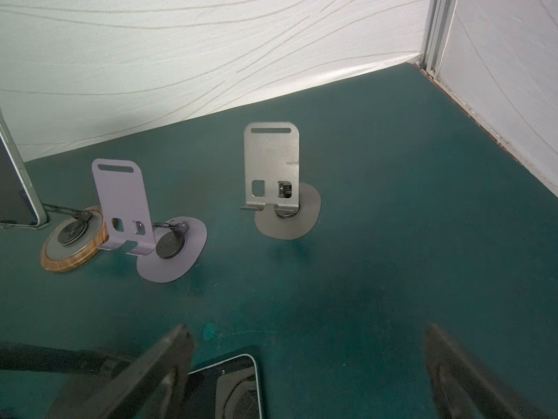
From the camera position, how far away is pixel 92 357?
0.732 feet

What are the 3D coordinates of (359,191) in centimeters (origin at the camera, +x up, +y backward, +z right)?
(2.2, -29.0, 10.4)

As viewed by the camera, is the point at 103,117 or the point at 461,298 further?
the point at 103,117

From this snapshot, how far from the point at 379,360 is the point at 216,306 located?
0.162 m

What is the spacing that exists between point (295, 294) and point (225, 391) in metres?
0.093

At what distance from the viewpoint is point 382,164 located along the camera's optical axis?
30.5cm

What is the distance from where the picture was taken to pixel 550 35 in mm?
235

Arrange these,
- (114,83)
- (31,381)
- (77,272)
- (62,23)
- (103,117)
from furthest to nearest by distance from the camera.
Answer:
1. (103,117)
2. (114,83)
3. (62,23)
4. (77,272)
5. (31,381)

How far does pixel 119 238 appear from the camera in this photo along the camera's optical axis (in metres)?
0.265

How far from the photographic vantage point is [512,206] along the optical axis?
0.746ft

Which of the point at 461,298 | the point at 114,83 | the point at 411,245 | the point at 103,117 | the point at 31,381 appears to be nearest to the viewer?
the point at 461,298

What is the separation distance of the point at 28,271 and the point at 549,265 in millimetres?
597

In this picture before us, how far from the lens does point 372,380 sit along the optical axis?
0.184 meters

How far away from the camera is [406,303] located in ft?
0.676

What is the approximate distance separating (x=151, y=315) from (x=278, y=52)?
0.432m

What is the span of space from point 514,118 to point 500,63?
82 millimetres

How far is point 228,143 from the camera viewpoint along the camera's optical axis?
41.4 centimetres

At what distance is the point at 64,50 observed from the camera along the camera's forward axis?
423 mm

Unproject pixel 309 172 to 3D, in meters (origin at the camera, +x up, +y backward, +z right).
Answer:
(0.049, -0.329, 0.046)

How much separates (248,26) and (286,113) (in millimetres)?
147

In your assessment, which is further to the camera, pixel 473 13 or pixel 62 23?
pixel 62 23

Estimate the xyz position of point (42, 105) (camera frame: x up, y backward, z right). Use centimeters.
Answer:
(18.2, -48.7, -43.4)

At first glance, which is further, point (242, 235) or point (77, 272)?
point (77, 272)
